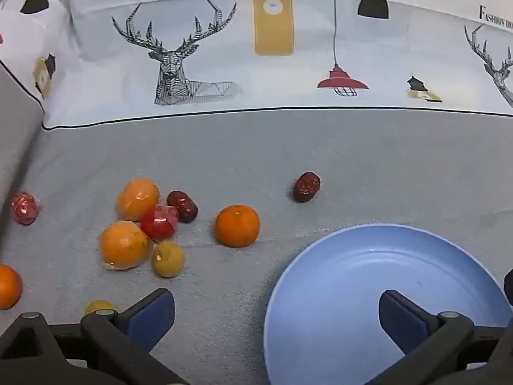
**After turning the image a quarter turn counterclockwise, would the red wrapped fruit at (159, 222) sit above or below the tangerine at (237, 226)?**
Below

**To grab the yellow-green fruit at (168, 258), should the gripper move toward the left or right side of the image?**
Left

